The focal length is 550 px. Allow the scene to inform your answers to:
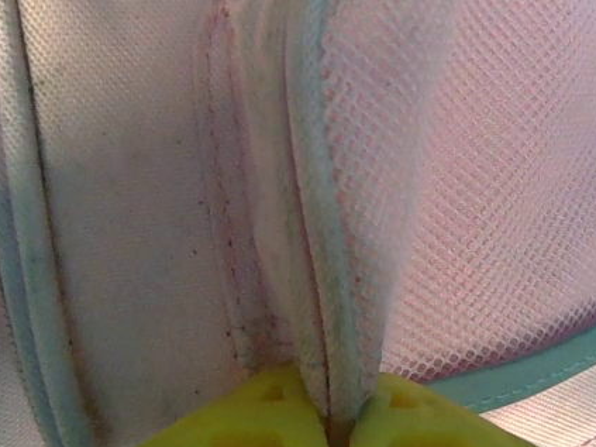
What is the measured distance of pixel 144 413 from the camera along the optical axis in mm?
103

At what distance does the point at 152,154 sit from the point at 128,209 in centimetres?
1.1

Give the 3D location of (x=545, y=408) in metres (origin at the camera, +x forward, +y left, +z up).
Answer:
(0.110, -0.051, -0.038)

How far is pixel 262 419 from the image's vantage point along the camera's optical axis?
0.245 feet

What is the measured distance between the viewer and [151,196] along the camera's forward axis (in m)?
0.103

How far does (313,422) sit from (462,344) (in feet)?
0.117

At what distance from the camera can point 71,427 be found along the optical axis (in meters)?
0.099

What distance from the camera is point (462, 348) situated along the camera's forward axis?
96mm

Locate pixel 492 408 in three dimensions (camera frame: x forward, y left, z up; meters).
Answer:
(0.100, -0.036, -0.034)

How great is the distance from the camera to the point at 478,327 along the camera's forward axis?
97 mm

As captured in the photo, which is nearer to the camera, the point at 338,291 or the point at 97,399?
the point at 338,291

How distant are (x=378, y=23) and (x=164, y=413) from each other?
0.254 feet

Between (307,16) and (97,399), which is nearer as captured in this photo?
(307,16)

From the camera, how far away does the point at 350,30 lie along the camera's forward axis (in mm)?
77

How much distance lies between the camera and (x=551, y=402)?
11.1 cm

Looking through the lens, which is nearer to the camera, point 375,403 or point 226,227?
point 375,403

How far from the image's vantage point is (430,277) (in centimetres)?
9.2

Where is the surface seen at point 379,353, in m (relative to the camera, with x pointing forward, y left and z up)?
(0.083, -0.012, -0.020)

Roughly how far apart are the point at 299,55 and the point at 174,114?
0.119ft

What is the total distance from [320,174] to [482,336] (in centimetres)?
4.6
